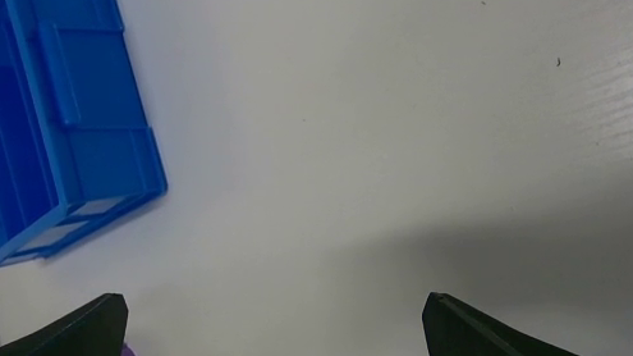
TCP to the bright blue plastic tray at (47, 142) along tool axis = 0.193 meters
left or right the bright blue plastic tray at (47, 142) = left
